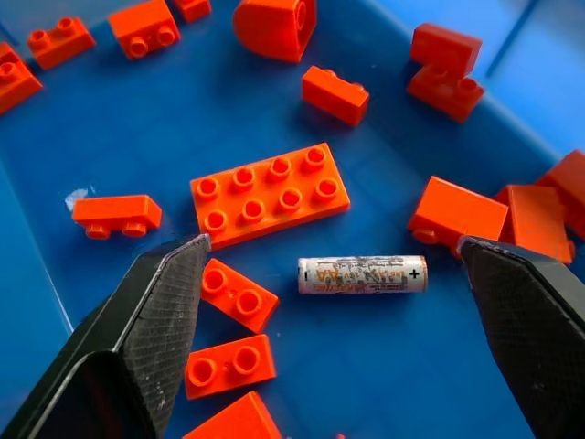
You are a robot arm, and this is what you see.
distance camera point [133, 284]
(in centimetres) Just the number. 6.8
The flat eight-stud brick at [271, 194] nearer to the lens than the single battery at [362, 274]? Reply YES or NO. NO.
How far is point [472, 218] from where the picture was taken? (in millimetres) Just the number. 135
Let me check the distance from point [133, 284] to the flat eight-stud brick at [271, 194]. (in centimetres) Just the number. 9.2
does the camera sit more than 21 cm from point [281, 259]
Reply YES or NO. NO.
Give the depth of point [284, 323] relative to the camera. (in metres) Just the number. 0.137
